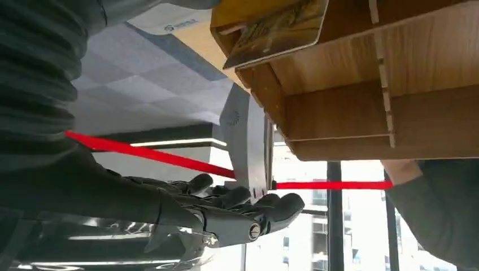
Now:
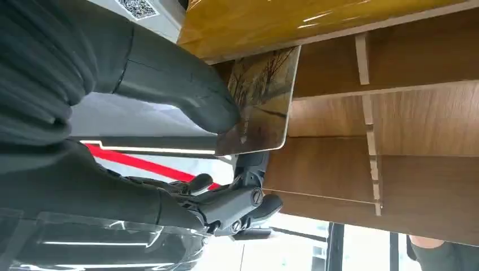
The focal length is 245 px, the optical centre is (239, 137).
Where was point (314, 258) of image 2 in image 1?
[315, 234]
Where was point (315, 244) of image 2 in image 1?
[315, 220]
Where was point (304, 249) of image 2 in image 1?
[305, 225]
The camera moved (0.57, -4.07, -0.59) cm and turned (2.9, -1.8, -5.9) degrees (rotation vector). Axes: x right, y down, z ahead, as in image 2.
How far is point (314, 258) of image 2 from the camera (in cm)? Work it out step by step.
Same point in image 1: (315, 234)
Lens distortion: small
Without the rotation = (315, 234) rotated by (-2.9, 1.8, 5.9) degrees = (314, 258)
Parallax in x = 314 - 314 = 0 px, too small to triangulate
Depth by eye ≈ 318.0 cm
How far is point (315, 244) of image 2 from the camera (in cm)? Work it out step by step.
Same point in image 1: (315, 220)
Lens distortion: small
Without the rotation = (315, 220) rotated by (-2.9, 1.8, 5.9) degrees = (315, 243)
Parallax in y = 243 - 244 = -1 px, too small to triangulate
Depth by eye ≈ 323.6 cm
